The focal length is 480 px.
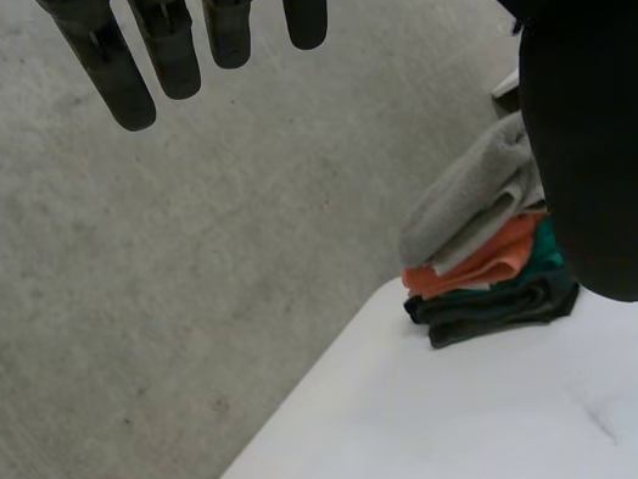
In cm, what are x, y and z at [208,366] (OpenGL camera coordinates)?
(-16.5, -19.0, -71.9)

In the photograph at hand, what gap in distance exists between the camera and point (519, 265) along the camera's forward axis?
0.527 meters

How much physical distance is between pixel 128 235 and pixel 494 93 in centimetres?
139.8

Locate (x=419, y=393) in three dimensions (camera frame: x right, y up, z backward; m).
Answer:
(0.118, -0.180, -0.560)

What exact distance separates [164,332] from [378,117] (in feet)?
2.466

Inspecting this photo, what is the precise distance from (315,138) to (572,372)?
2.335ft

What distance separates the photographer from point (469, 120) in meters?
1.490

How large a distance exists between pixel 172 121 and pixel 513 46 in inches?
65.06

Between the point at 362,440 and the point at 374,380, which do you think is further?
the point at 374,380

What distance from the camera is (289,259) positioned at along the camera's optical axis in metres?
0.878

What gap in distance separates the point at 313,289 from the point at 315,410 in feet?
0.853

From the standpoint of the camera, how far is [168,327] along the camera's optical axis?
0.697m

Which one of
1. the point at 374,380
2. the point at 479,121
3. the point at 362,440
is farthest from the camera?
the point at 479,121

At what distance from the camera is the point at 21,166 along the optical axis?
63.2cm

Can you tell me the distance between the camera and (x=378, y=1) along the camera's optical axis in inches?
52.74

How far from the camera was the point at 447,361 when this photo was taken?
1.917ft

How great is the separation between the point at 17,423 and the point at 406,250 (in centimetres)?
50.2

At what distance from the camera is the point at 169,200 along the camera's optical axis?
75.7 cm

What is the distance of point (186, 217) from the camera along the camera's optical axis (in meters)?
0.767

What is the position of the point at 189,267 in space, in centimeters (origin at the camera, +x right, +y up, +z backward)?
(-20.2, -4.4, -74.6)

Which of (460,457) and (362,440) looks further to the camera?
(362,440)

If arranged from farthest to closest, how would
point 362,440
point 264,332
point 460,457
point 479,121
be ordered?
point 479,121, point 264,332, point 362,440, point 460,457

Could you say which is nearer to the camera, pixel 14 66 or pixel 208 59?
pixel 14 66
